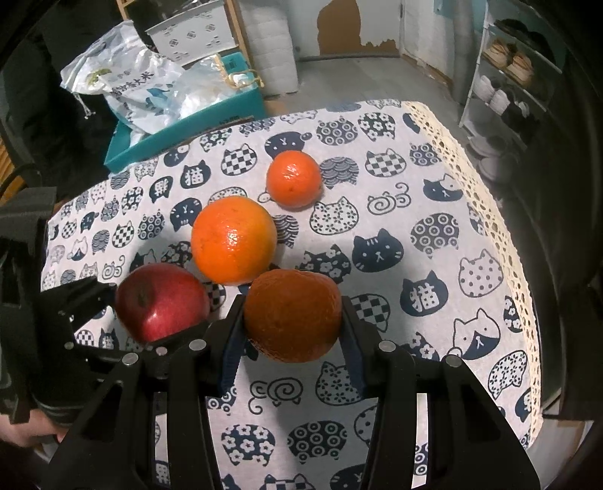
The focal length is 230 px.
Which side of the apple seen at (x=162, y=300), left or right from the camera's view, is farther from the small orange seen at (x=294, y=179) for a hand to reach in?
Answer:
left
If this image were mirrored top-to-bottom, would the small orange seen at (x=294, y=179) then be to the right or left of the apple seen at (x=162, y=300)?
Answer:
right
